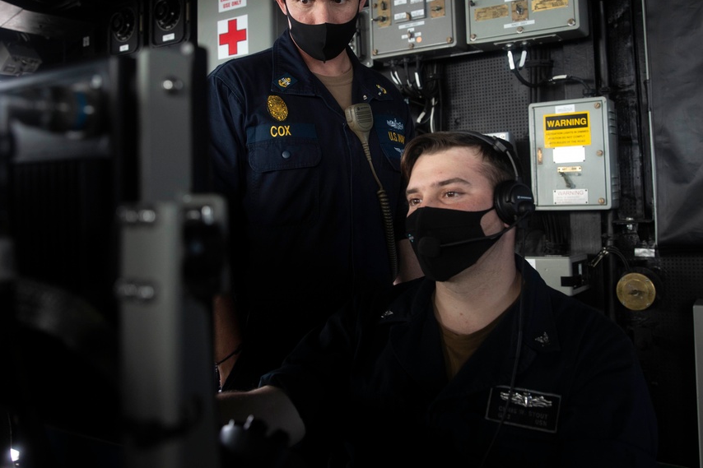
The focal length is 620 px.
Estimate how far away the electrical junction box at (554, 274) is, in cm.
267.6
